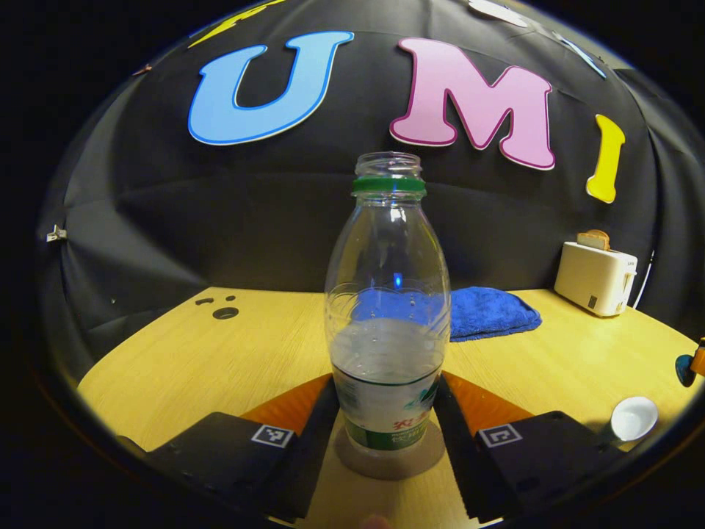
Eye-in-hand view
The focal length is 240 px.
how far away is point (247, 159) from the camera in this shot approximately 34 cm
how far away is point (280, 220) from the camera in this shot approximately 40 cm
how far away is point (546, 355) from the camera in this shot approximately 23 cm
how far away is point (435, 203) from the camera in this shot approximately 39 cm
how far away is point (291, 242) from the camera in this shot approximately 43 cm
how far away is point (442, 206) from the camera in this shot approximately 39 cm
